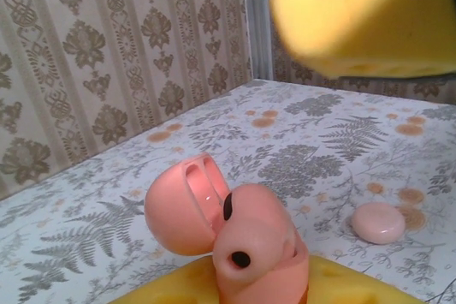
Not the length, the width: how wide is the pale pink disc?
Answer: 49mm
